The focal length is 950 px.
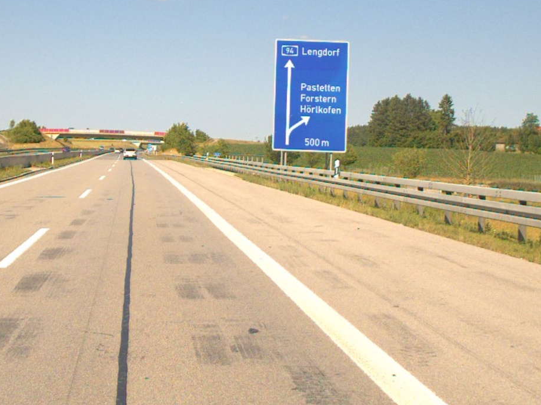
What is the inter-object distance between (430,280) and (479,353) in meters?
4.16

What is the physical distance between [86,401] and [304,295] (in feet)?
17.0

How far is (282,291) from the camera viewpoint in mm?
10731

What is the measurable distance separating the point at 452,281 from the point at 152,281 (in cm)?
363

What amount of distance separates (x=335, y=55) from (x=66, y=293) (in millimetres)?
41561

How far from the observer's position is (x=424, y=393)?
6.56 meters

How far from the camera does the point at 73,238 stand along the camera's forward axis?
16.6 m

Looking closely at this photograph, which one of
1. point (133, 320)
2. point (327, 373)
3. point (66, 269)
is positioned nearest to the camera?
point (327, 373)

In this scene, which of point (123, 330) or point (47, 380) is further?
point (123, 330)

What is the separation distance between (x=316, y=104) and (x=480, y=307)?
4096 centimetres

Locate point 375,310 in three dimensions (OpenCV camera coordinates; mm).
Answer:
(1022, 1008, 9621)

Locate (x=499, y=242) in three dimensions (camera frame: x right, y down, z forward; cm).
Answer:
(385, 62, 1669)

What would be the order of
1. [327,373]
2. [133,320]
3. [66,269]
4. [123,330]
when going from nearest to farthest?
[327,373], [123,330], [133,320], [66,269]

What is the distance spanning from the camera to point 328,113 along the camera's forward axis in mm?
50577

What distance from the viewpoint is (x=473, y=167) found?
210ft

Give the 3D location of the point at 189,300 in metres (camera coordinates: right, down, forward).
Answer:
(-0.85, 0.98, 9.96)

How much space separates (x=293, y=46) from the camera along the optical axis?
50.2 m

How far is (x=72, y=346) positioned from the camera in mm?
7583

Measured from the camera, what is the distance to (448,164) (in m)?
64.5

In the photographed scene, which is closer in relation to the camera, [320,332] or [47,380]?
[47,380]

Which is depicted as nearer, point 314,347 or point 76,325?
point 314,347

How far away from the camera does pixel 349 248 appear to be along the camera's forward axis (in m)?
15.7

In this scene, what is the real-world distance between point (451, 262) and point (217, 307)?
17.7ft
